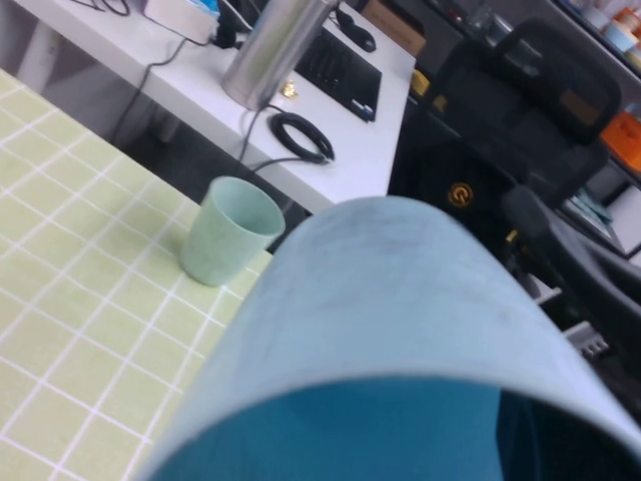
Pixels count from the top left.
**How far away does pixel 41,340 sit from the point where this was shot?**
47.4 cm, roughly.

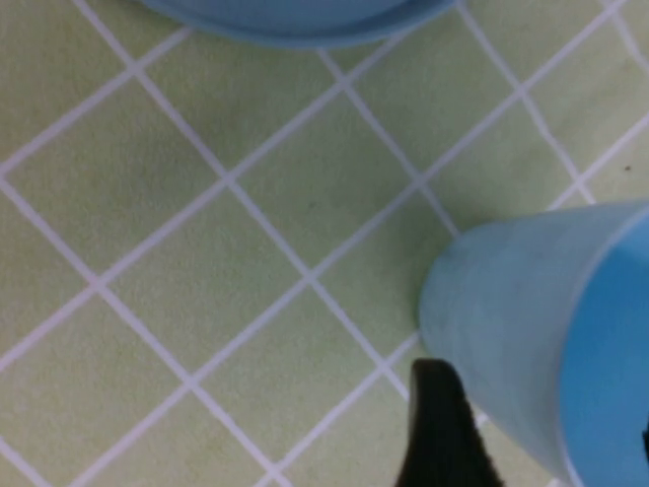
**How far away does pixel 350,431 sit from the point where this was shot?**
23.9 cm, roughly.

